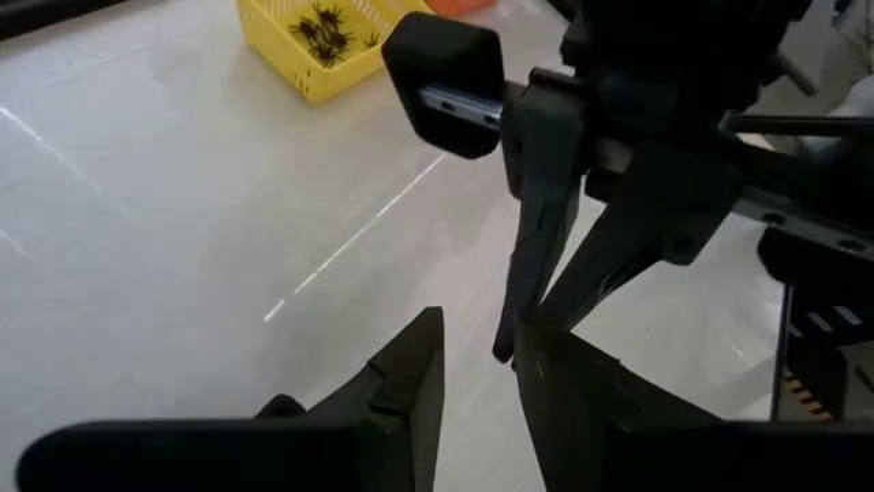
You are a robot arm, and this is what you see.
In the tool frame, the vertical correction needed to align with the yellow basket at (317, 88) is 0.057 m up.
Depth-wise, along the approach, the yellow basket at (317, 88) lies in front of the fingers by 0.291 m.
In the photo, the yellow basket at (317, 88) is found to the left of the gripper.
